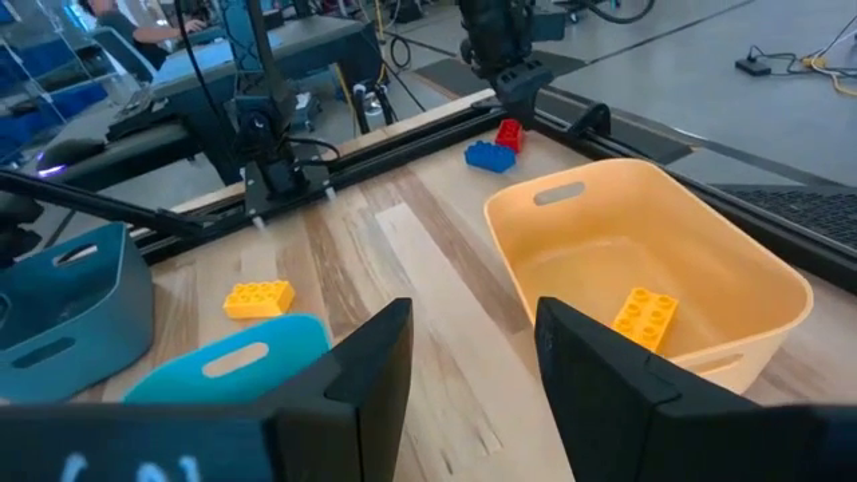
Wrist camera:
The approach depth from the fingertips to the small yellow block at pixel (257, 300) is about 289 millimetres.
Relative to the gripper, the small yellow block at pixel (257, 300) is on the left.
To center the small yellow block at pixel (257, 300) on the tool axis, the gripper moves 190 millimetres to the left and 148 millimetres down.
